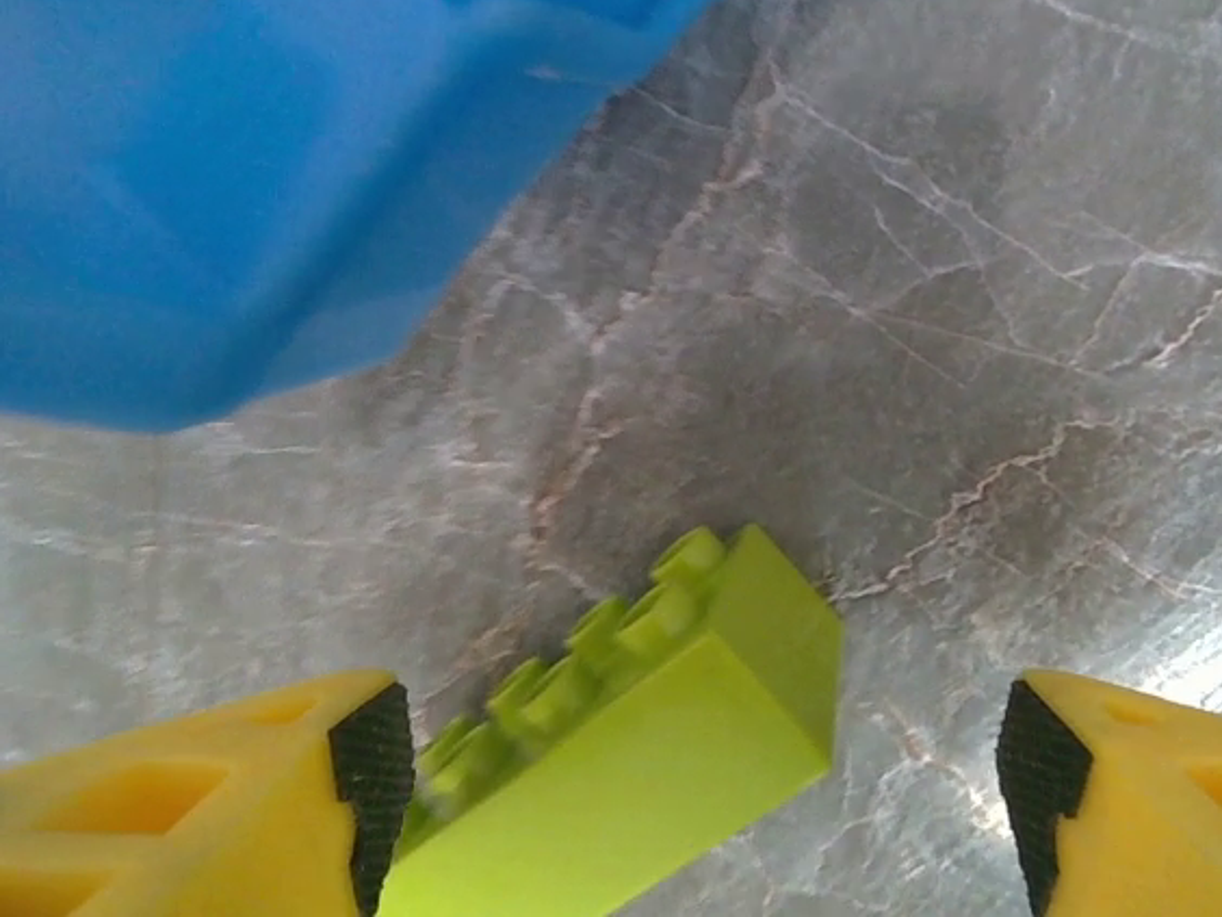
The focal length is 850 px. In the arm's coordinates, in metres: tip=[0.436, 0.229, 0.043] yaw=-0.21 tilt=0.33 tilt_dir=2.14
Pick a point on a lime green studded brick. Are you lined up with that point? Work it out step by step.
Lime green studded brick: at (618, 759)
Going straight down, the gripper lands at: (705, 708)
Error right in the image ≈ -0.007 m
Error up in the image ≈ -0.004 m
Image right, in the arm's axes = (cos(yaw), sin(yaw)) = (cos(-0.21), sin(-0.21)) = (0.978, -0.208)
Image up, in the arm's axes = (-sin(yaw), cos(yaw)) = (0.208, 0.978)
Move = error right × image right + error up × image up = -0.007 × (0.978, -0.208) + (-0.004) × (0.208, 0.978) = (-0.008, -0.002) m
Target = tip + move = (0.436, 0.229) + (-0.008, -0.002) = (0.428, 0.227) m
Distance to move = √((-0.008)² + (-0.002)²) = 0.008 m
Lined up (within 0.02 m)? 0.008 < 0.02, so yes
